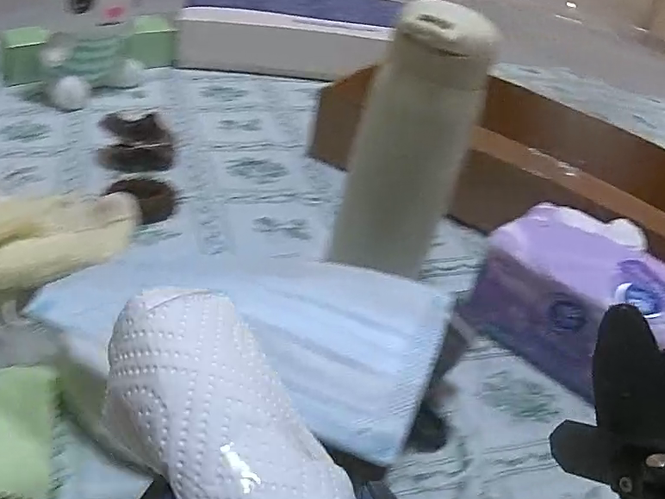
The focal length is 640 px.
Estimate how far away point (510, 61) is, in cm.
87.3
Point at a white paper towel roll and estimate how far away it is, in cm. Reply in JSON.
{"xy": [240, 473], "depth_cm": 13.1}
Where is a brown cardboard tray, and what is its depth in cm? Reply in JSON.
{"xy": [593, 171], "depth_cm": 58.7}
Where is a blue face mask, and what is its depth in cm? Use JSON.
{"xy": [292, 344], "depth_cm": 26.2}
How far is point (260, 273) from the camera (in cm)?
29.2
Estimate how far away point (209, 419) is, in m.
0.14
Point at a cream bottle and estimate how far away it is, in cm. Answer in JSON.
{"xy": [413, 154], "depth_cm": 34.8}
